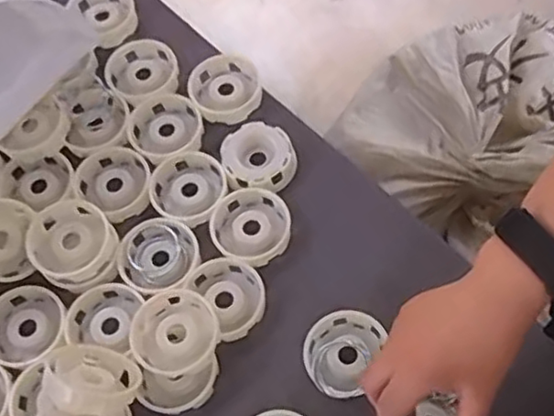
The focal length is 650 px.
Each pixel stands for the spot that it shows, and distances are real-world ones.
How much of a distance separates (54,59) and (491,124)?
442 mm

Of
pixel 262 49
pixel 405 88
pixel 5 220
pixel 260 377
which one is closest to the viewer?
pixel 260 377

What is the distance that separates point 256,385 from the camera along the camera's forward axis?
19.81 inches

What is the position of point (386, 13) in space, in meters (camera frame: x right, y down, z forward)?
(0.287, -0.496, 1.731)

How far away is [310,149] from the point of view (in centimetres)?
61.9

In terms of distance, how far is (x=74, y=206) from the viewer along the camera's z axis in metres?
0.564

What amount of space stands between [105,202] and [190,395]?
0.191 metres

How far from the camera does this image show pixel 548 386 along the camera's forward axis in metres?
0.475

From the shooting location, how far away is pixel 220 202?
0.567m

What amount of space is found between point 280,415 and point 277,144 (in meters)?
0.232

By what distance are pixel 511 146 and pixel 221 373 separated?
0.425m

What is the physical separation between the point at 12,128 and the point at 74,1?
6.69 inches

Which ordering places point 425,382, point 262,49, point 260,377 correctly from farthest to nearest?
point 262,49, point 260,377, point 425,382

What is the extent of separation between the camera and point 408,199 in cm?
71.8

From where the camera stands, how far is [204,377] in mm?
507

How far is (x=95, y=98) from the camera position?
64.5cm

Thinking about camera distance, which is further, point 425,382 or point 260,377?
point 260,377

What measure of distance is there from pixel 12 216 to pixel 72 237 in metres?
0.058

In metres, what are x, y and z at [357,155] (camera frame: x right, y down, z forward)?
(0.089, -0.056, 0.716)

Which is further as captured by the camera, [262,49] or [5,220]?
[262,49]

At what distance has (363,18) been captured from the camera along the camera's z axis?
5.663 feet

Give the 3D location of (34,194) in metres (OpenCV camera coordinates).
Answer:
(-0.212, -0.010, 0.606)
